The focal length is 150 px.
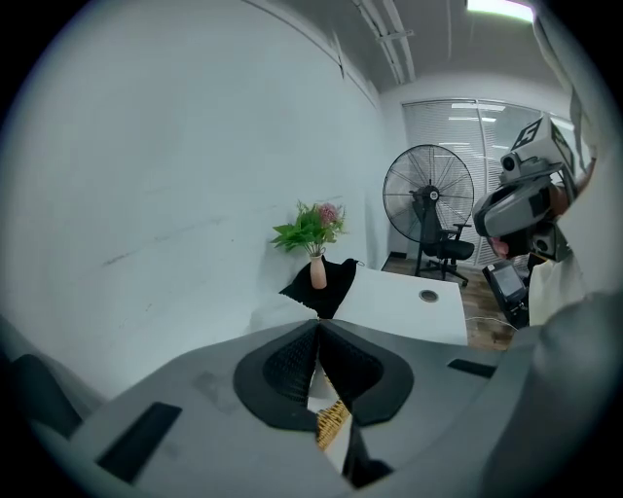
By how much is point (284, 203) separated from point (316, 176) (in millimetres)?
236

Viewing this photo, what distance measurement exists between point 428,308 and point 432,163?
1.113 meters

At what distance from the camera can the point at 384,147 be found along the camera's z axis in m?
1.539

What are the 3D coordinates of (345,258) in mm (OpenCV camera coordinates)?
(199, 58, 917)

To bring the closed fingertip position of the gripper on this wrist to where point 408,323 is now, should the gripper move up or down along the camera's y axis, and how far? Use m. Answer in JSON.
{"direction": "down", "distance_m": 0.143}

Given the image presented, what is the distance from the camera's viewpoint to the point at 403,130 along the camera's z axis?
4.881 ft

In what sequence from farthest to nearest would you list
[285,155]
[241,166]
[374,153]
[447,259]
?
[447,259] → [374,153] → [285,155] → [241,166]

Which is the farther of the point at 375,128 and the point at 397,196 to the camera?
the point at 375,128

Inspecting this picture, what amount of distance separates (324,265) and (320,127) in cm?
67.7

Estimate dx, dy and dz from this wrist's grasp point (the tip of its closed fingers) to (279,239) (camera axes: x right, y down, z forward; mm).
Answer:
(-111, -82, 329)

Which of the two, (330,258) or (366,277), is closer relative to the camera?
(366,277)

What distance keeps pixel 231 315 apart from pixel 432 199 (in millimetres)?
1431

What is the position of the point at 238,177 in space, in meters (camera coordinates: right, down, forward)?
(-0.212, -0.204, 0.367)

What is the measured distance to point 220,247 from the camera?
35.5 cm

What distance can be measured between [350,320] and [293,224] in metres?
0.385

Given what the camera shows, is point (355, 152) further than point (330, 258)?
Yes

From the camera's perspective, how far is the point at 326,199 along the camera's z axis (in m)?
0.704

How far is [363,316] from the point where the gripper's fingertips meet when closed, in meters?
0.329

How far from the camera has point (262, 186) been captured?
43.0cm

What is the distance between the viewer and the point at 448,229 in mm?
962

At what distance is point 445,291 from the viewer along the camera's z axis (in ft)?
1.262

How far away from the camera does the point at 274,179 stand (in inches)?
18.08

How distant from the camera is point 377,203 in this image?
1.366m

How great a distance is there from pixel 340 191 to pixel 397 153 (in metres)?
1.646

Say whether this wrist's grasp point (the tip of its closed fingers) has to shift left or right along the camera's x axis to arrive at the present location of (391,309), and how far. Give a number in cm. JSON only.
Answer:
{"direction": "right", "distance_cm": 21.8}

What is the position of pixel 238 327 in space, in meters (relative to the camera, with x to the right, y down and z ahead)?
(-0.235, 0.247, 0.402)

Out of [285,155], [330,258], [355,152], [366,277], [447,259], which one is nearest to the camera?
[285,155]
